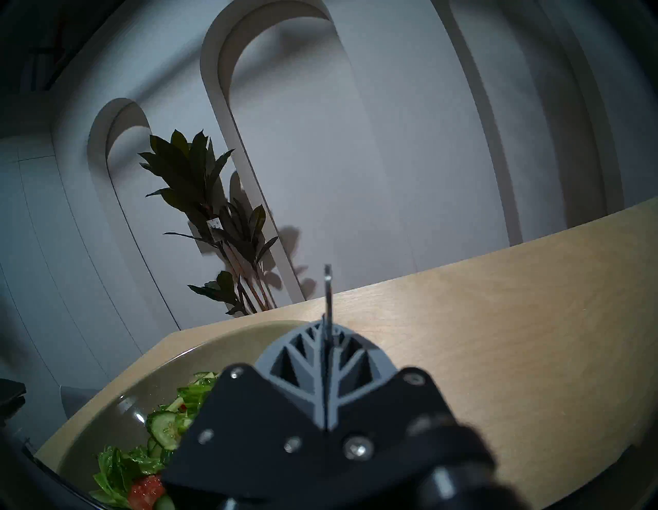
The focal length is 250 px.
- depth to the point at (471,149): 1.141 m.
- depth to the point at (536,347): 0.190 m.
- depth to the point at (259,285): 1.549 m.
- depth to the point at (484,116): 1.231 m.
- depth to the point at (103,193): 1.792 m.
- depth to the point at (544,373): 0.162 m.
